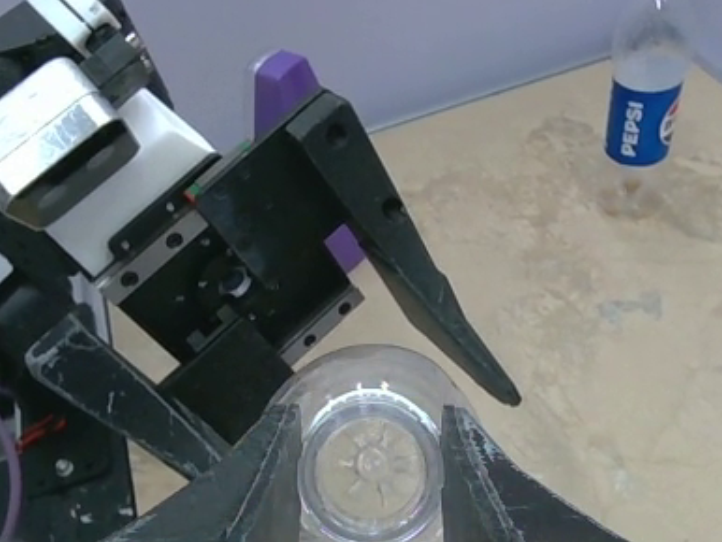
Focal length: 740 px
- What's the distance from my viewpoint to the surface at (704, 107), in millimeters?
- about 803 mm
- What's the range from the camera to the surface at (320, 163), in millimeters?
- about 247 mm
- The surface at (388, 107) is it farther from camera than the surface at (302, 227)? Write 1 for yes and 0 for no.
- 1
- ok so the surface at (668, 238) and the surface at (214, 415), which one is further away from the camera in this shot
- the surface at (668, 238)
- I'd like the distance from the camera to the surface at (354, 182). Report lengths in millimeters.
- about 252 mm
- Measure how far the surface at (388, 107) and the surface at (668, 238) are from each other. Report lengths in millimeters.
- about 385 mm
